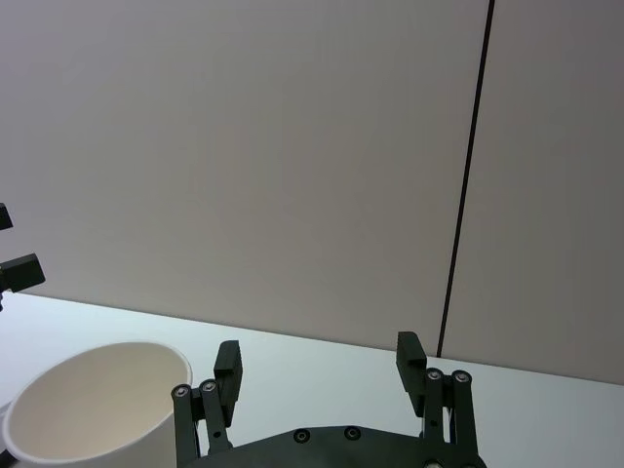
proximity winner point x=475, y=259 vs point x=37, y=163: Point x=475, y=259.
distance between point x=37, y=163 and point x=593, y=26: 56.6 cm.
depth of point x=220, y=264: 44.2 cm.
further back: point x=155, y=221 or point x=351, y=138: Point x=155, y=221.
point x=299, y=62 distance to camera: 34.1 cm.
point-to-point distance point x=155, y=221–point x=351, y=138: 24.7 cm.
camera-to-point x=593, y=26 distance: 27.6 cm.
